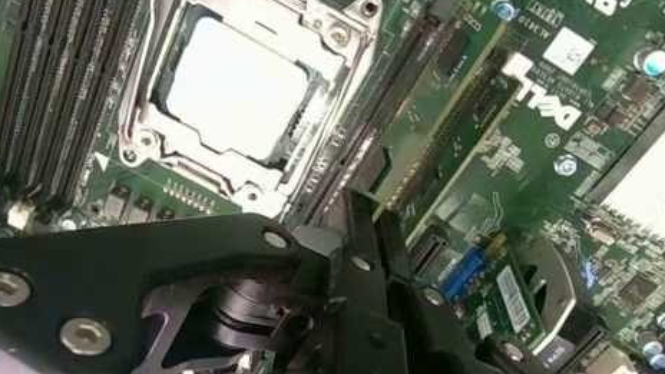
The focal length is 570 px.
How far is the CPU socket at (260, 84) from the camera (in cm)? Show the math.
Real size ≈ 7.6 cm
Edges: (143, 43), (343, 113)
Apparent size = √((343 - 143)² + (113 - 43)²) = 212 px
Depth = focal length × real size / apparent size = 570 × 7.6 / 212 = 20.4 cm
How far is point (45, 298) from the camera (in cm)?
7.3
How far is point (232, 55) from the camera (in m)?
0.198
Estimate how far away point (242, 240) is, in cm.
11.1
